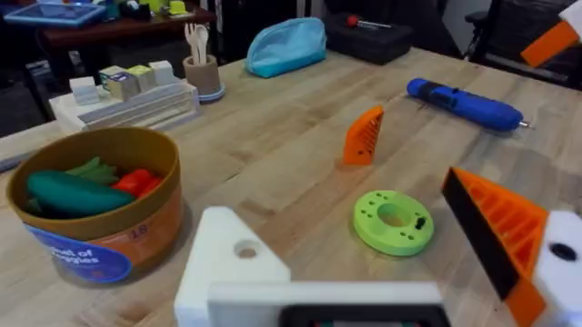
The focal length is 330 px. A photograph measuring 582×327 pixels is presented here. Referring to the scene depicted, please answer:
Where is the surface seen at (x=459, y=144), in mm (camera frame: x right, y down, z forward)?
(278, -36, 537)

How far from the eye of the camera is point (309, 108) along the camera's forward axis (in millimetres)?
612

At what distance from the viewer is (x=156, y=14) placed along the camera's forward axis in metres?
1.45

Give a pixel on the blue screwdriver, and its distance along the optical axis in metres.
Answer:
(464,103), 0.590 metres

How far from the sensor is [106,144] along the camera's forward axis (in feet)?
1.17

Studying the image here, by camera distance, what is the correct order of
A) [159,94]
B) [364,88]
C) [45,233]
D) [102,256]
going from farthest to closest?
[364,88], [159,94], [102,256], [45,233]

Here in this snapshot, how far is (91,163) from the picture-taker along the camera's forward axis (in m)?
0.34

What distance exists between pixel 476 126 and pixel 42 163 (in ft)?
2.08

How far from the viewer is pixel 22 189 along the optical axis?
0.28 m

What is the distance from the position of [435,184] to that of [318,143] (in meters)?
0.18

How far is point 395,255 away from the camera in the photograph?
355 millimetres

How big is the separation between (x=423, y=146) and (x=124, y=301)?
457mm

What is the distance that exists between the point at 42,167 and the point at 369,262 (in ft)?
1.10

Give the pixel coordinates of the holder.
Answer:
(227, 263)

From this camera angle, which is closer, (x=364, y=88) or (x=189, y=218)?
(x=189, y=218)

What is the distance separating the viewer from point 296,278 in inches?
12.90

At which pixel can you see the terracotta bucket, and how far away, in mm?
(100, 241), 266 mm

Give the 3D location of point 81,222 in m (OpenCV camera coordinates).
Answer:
(-0.155, 0.041, 0.248)

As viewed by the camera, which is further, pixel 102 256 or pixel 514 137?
pixel 514 137

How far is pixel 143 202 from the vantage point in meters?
0.27
